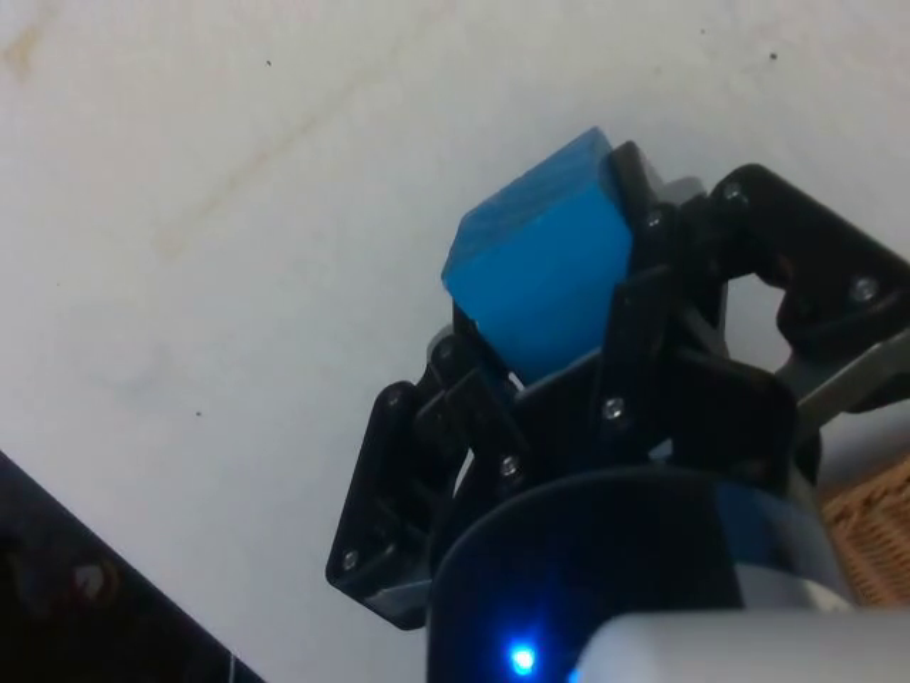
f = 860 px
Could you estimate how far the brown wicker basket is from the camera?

0.458 m

